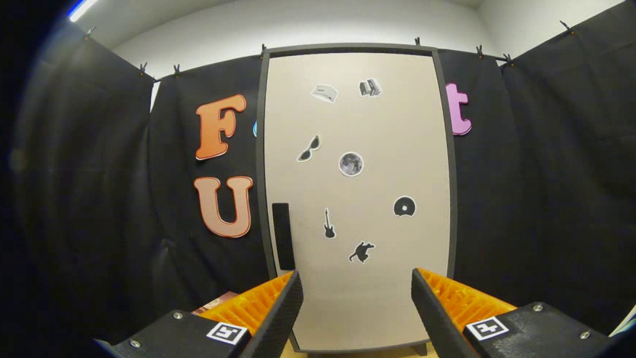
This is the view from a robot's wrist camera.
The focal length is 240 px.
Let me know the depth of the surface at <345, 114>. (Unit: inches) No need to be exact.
16 inches.
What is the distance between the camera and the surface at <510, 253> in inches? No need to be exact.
30 inches.
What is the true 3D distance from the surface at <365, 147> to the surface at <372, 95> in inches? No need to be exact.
5 inches.
